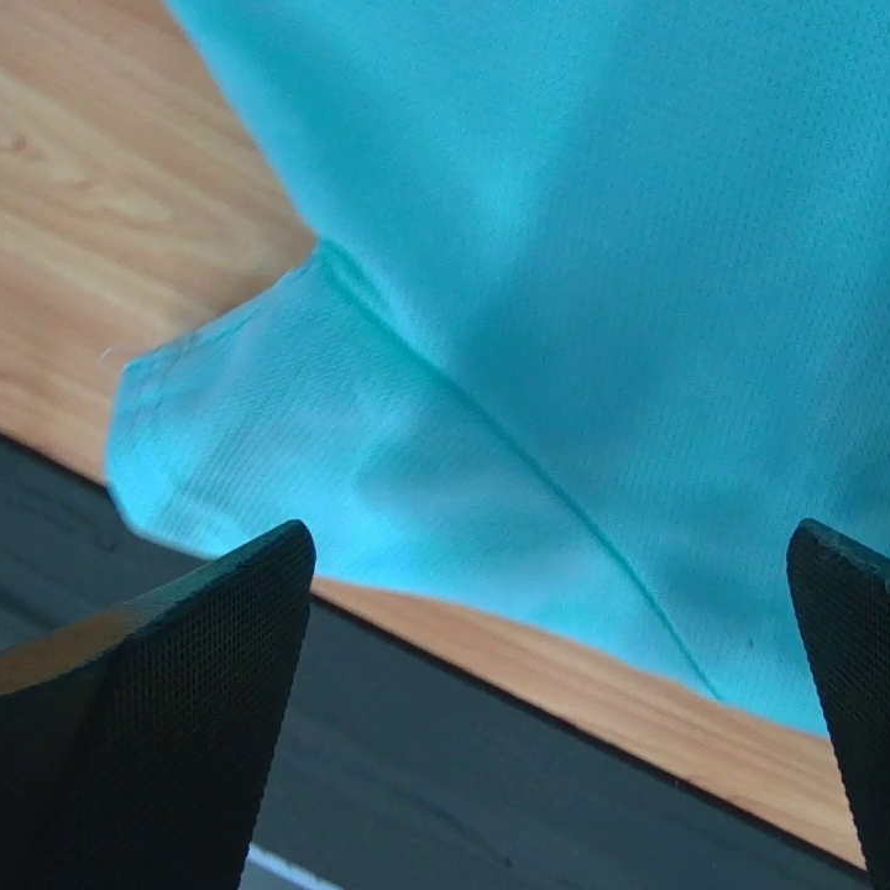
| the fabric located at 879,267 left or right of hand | right |
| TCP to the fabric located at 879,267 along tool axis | 2.7 cm |
